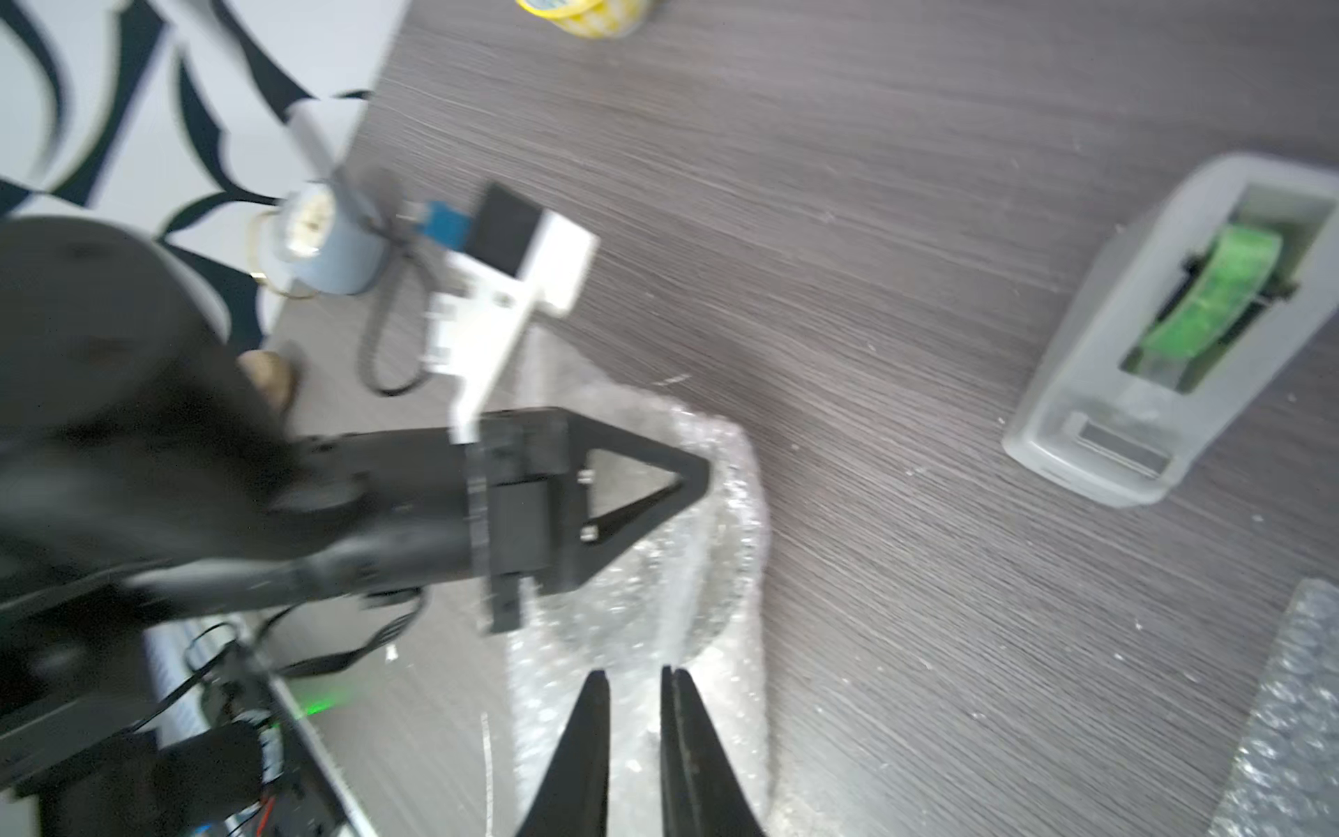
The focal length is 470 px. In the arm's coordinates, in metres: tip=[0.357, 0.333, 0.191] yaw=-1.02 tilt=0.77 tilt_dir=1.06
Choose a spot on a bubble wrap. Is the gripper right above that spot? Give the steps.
Bubble wrap: pixel (667, 608)
Spot straight below the gripper: (791, 584)
Error right in the image ≈ -0.043 m
Error up in the image ≈ -0.005 m
Image right, in the arm's axes = (cos(yaw), sin(yaw)) = (cos(-1.02), sin(-1.02)) = (0.523, -0.852)
Image up, in the arm's axes = (-sin(yaw), cos(yaw)) = (0.852, 0.523)
Move = error right * image right + error up * image up = -0.043 * (0.523, -0.852) + (-0.005) * (0.852, 0.523) = (-0.027, 0.034) m
Target = tip + move = (0.357, 0.333) + (-0.027, 0.034) = (0.330, 0.367) m
Distance to move = sqrt((-0.027)^2 + 0.034^2) = 0.043 m
Lined up (within 0.02 m)? 0.043 >= 0.02, so no
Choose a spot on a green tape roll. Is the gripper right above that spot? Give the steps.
Green tape roll: pixel (1201, 318)
Spot straight below the gripper: (791, 584)
Error right in the image ≈ 0.151 m
Error up in the image ≈ 0.097 m
Image right, in the arm's axes = (cos(yaw), sin(yaw)) = (cos(-1.02), sin(-1.02)) = (0.523, -0.852)
Image up, in the arm's axes = (-sin(yaw), cos(yaw)) = (0.852, 0.523)
Move = error right * image right + error up * image up = 0.151 * (0.523, -0.852) + 0.097 * (0.852, 0.523) = (0.162, -0.078) m
Target = tip + move = (0.357, 0.333) + (0.162, -0.078) = (0.519, 0.255) m
Distance to move = sqrt(0.162^2 + (-0.078)^2) = 0.180 m
Lined up (within 0.02 m)? 0.180 >= 0.02, so no
